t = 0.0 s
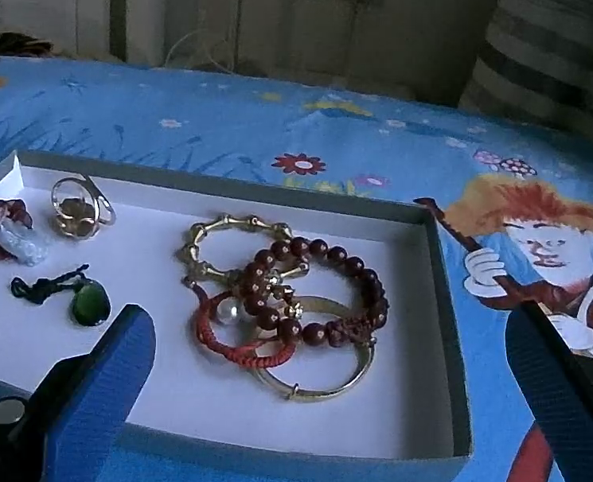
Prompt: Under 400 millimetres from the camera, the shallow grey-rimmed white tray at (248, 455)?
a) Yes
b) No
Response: a) Yes

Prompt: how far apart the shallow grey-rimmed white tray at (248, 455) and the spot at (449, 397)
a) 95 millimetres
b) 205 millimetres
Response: a) 95 millimetres

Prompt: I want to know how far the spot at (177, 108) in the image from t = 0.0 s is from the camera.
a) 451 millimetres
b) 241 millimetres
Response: a) 451 millimetres

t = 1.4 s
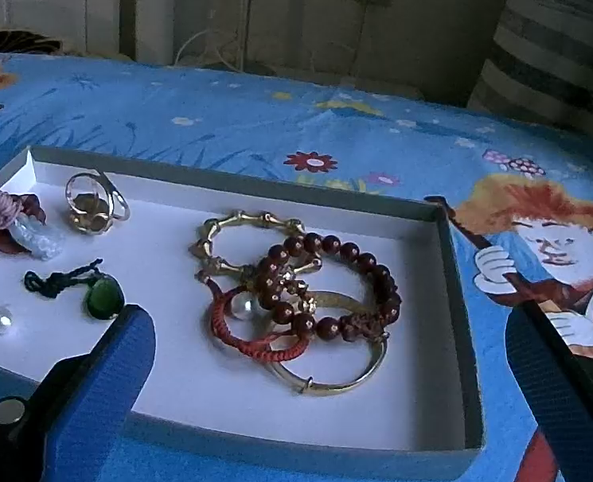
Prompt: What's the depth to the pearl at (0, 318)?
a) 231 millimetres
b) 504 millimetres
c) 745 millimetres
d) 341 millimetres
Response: a) 231 millimetres

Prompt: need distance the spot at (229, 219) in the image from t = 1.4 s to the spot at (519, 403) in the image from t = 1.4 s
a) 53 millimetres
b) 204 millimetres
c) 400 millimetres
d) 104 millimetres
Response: b) 204 millimetres

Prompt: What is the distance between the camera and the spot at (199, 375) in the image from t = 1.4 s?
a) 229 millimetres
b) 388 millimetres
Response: a) 229 millimetres

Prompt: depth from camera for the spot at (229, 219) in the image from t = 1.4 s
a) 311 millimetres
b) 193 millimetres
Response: a) 311 millimetres

